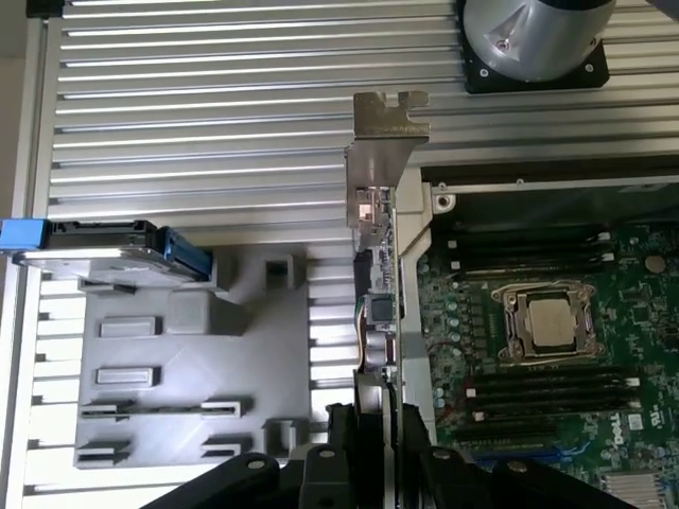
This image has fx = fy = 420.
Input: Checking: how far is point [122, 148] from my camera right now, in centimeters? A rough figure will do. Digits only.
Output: 45
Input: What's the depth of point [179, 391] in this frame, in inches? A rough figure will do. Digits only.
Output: 16
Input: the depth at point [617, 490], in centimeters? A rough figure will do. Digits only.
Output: 37
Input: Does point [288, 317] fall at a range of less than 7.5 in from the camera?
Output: no
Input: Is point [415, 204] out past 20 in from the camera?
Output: no
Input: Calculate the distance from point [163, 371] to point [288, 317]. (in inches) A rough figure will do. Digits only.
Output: 5
